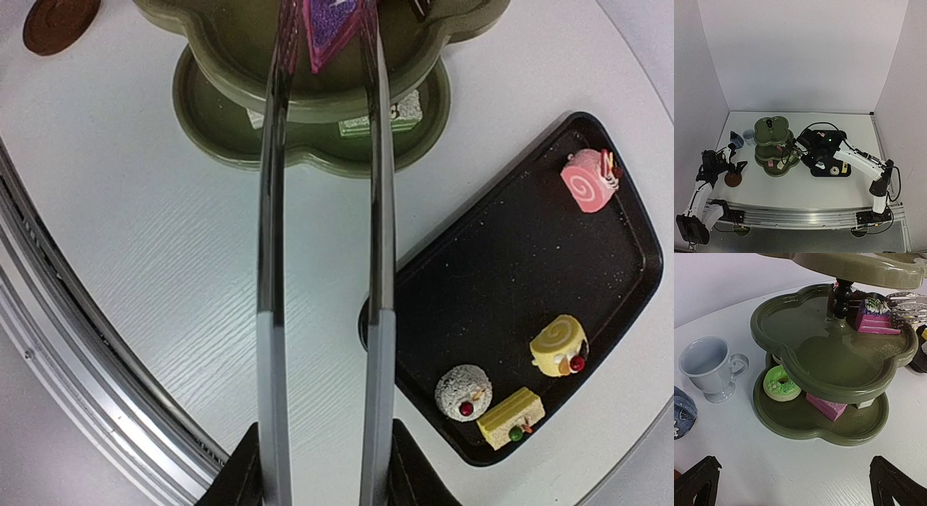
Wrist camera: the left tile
Question: My fingers need to get to the pink roll at (589, 181). Left or right, up or down, forward or back, by how much each (m)?
Answer: Reaching the pink roll at (589, 181) means the fingers travel 0.258 metres right, 0.024 metres up and 0.224 metres forward.

Question: Fingertips to the black tray at (526, 275): how far (m)?
Answer: The distance separating the black tray at (526, 275) from the fingertips is 0.306 metres.

Question: In this image, how far are the gripper's fingertips from the yellow slice at (511, 418) (m)?
Answer: The yellow slice at (511, 418) sits 0.293 metres from the gripper's fingertips.

Question: whats the distance gripper tips -> the yellow roll at (558, 346)
Give it in m.
Answer: The straight-line distance between the gripper tips and the yellow roll at (558, 346) is 0.298 metres.

